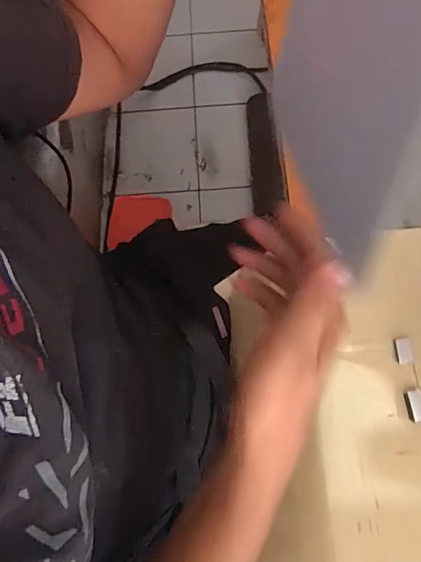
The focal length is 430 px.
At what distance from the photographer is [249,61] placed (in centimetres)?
141.1

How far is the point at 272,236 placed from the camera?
33.2cm

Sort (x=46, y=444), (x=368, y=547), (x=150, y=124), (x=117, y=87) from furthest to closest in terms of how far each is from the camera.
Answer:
(x=150, y=124), (x=117, y=87), (x=368, y=547), (x=46, y=444)

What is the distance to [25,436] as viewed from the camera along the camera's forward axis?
0.879 feet

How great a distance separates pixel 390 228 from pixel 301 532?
0.876 ft

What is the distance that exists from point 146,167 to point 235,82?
43.2 centimetres

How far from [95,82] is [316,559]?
43.5cm

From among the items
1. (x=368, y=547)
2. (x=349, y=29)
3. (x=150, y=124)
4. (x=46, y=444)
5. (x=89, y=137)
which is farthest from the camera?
(x=150, y=124)

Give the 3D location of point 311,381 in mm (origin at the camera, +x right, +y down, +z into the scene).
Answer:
(58, 56, 254)

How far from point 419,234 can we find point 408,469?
19.6cm

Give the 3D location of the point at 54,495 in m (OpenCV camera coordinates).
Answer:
(-0.095, 0.128, 0.279)

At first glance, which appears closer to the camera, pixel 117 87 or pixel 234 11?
pixel 117 87

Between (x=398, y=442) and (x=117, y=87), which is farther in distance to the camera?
(x=117, y=87)

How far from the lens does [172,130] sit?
53.97 inches

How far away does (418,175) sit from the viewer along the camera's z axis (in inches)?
16.02

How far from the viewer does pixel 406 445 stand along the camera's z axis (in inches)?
13.94

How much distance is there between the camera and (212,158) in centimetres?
134.1

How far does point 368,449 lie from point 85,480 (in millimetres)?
214

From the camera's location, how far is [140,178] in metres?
1.33

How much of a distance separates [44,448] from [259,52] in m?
1.46

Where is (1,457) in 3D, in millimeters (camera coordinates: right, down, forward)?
(-114, 95, 250)

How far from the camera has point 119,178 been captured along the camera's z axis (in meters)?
1.32

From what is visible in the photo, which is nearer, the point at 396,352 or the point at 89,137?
the point at 396,352
